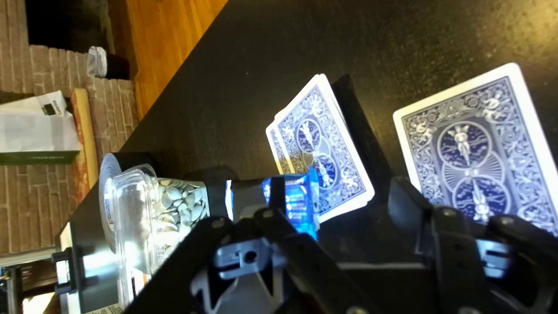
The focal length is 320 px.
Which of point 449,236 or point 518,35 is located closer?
point 449,236

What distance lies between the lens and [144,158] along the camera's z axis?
1.633ft

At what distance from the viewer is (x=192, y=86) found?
0.39m

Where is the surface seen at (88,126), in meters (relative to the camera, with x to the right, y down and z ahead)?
(-1.578, -0.271, 2.621)

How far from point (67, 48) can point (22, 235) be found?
1795 millimetres

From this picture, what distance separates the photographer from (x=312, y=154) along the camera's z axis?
0.24 metres

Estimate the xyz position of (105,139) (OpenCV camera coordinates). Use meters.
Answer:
(-1.491, -0.170, 2.723)

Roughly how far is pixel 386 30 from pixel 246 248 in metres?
0.16

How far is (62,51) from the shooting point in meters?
2.96

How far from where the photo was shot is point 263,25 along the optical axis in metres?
0.28

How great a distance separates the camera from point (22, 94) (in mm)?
2626

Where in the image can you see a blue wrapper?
[290,203]

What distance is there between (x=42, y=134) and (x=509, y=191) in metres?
3.03

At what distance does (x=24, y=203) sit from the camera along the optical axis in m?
2.51

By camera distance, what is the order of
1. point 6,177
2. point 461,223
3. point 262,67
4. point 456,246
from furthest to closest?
point 6,177 > point 262,67 > point 461,223 > point 456,246

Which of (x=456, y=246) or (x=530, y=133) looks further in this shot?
(x=530, y=133)

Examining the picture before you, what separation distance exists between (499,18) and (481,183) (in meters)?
0.08

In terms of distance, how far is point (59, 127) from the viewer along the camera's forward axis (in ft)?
8.41
